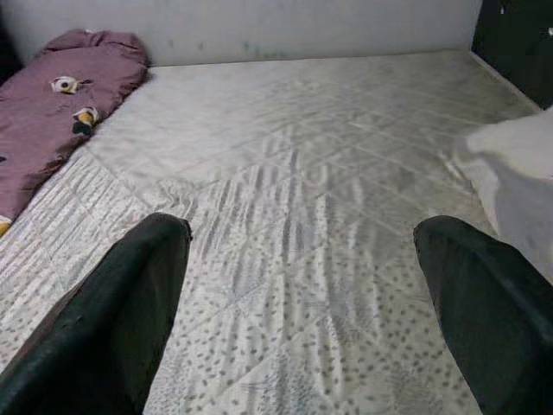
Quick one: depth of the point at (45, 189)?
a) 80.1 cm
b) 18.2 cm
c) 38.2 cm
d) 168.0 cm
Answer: a)
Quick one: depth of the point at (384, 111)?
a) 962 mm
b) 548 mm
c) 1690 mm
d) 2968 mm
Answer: a)
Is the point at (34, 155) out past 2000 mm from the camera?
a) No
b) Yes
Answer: a)
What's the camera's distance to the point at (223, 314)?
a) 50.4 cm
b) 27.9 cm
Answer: a)
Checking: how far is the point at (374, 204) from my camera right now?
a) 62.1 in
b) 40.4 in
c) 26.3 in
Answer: c)
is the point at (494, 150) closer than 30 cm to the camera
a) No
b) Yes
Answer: a)
